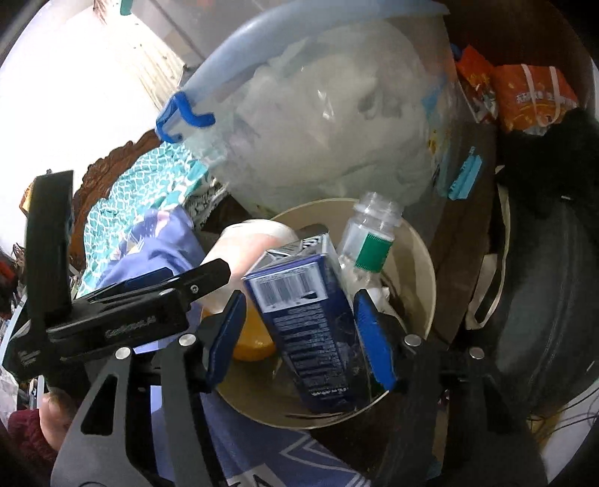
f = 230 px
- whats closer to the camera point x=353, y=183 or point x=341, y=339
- point x=341, y=339
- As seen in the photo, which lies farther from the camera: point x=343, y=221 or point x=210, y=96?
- point x=343, y=221
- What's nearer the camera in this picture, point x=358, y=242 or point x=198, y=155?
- point x=358, y=242
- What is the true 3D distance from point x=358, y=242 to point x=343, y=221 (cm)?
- 7.9 cm
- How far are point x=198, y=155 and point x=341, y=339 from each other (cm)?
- 40.8 cm
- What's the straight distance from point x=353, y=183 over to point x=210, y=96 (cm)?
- 16.1 cm
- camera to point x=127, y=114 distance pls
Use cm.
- 159.2 cm
